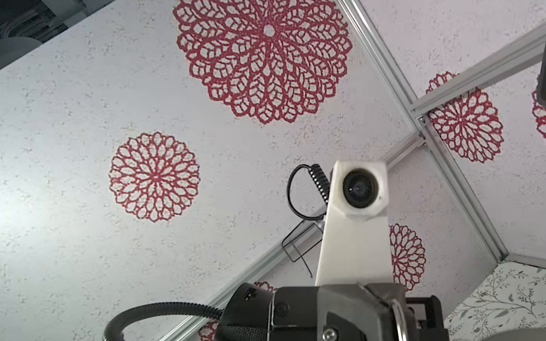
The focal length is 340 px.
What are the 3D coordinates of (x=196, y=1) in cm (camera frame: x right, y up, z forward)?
(-14.7, 32.3, 80.8)

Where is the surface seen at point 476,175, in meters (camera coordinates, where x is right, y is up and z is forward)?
(0.481, -0.007, 0.735)

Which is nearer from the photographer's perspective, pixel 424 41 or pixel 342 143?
pixel 424 41

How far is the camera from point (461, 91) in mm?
603

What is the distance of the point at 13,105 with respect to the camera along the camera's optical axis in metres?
0.767

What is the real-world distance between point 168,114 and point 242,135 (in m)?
0.149

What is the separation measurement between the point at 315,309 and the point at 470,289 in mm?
819

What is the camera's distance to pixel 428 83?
72.7 centimetres

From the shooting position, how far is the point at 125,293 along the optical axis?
0.746 m

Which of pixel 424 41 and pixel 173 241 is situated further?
pixel 173 241

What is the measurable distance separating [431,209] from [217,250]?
52.0 centimetres

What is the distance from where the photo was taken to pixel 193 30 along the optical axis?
80.3 cm

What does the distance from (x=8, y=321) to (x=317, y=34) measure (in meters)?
0.822

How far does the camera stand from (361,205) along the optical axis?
0.641ft

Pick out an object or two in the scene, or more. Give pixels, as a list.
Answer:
- silver split ring (401, 336)

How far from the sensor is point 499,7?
488mm

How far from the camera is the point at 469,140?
70.1 cm

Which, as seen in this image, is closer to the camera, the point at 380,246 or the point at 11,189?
the point at 380,246
